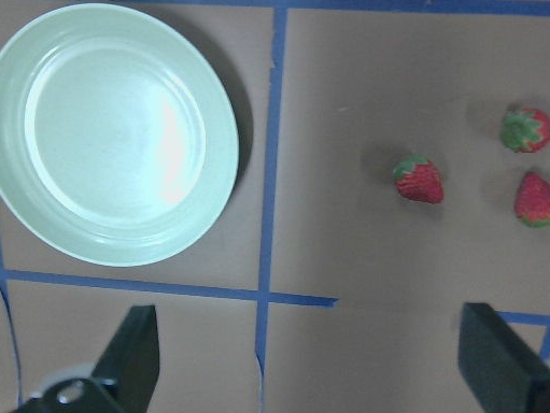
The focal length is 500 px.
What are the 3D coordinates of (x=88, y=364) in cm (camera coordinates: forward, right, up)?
(47.3, -17.4, -14.8)

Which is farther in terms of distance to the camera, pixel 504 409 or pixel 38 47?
pixel 38 47

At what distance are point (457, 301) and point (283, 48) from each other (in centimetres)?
24.5

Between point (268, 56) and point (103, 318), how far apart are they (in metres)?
0.276

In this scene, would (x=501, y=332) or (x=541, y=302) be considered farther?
(x=541, y=302)

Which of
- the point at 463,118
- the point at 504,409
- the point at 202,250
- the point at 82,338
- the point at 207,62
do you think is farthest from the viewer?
the point at 82,338

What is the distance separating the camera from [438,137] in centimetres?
36.9

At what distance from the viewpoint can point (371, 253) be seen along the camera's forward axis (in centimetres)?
40.7

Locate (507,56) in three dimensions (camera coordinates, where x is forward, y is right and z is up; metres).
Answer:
(0.345, 0.160, 0.104)

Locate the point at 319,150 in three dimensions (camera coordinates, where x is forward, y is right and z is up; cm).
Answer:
(38.1, 3.3, 4.3)

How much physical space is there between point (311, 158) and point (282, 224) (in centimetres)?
6.0

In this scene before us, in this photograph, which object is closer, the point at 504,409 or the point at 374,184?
the point at 504,409

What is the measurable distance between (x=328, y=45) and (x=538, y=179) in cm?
17.8

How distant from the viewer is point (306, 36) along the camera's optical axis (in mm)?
353

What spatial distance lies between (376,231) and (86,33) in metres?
0.263

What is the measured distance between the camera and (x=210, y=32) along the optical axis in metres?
0.359

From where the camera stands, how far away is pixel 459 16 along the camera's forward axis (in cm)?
33.9

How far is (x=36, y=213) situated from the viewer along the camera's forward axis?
40.4 cm

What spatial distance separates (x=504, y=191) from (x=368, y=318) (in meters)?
0.149

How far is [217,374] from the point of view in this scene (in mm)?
465

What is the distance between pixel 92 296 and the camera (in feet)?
1.474

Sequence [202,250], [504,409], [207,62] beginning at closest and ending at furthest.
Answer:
1. [504,409]
2. [207,62]
3. [202,250]

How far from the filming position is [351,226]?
40.0 centimetres
